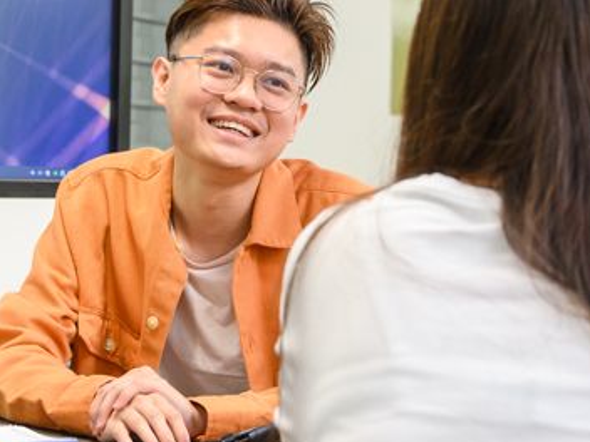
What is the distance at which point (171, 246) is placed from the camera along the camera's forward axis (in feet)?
7.69

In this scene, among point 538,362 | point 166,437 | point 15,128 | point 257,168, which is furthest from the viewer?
point 15,128

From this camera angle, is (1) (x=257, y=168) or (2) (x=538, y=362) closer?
(2) (x=538, y=362)

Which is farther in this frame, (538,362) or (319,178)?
(319,178)

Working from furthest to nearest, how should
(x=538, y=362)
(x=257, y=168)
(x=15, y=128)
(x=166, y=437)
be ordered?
(x=15, y=128)
(x=257, y=168)
(x=166, y=437)
(x=538, y=362)

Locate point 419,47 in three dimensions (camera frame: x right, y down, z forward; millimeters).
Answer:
(103, -143, 1327)

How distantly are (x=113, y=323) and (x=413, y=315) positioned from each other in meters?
1.24

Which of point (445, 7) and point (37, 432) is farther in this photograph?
point (37, 432)

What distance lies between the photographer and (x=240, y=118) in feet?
7.85

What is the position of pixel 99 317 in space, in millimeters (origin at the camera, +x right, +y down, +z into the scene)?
(-286, 141, 2357)

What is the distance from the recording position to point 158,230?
2.36 metres

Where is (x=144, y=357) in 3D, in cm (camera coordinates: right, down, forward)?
(-22, 20, 233)

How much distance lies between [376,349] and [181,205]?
4.16 feet

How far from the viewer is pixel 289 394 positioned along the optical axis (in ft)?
4.30

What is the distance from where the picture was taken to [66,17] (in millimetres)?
3165

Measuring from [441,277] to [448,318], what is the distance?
0.11 feet

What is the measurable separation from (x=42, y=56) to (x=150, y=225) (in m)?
0.89

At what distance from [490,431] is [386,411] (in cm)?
8

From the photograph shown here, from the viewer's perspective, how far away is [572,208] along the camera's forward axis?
1214 millimetres

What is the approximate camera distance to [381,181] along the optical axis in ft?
4.45

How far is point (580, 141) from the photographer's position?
1.24m

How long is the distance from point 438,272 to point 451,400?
10cm

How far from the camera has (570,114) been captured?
124 cm
